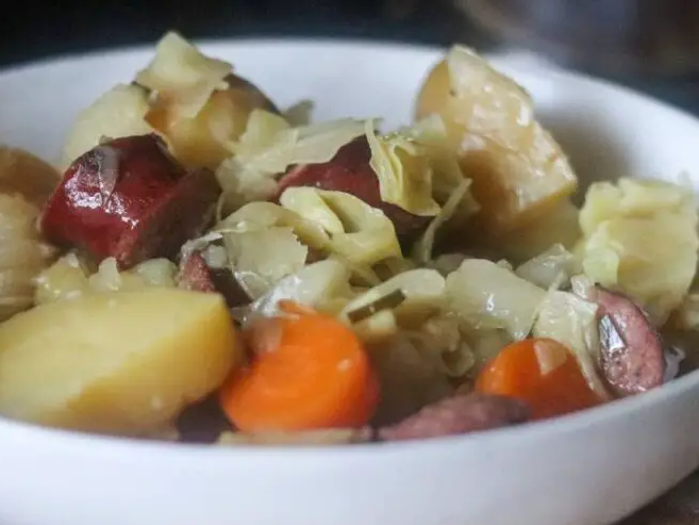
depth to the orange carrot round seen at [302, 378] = 33.7 cm
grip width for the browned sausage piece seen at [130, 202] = 2.6 cm
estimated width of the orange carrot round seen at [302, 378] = 2.8 cm
